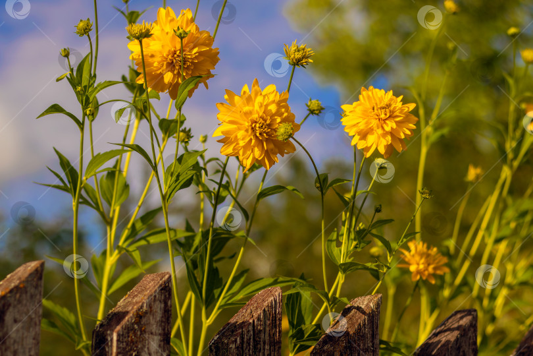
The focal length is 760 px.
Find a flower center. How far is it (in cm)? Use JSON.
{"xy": [177, 62], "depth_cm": 87.7}
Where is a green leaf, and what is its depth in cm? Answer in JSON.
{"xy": [262, 286], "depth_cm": 89.3}
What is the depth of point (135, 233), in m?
0.994
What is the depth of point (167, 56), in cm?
88.1
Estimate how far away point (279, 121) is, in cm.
84.7
